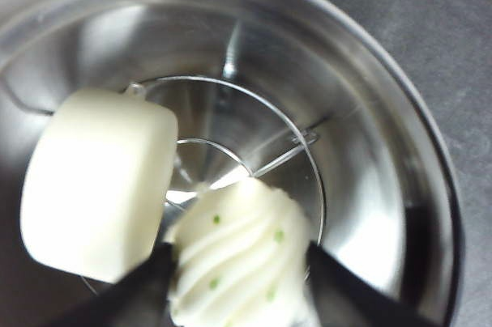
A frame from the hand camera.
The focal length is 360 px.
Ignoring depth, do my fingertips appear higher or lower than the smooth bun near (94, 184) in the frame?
lower

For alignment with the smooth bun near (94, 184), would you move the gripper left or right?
left

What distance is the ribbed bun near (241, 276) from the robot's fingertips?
1.3 centimeters

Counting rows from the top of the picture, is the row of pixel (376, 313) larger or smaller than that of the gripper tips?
larger

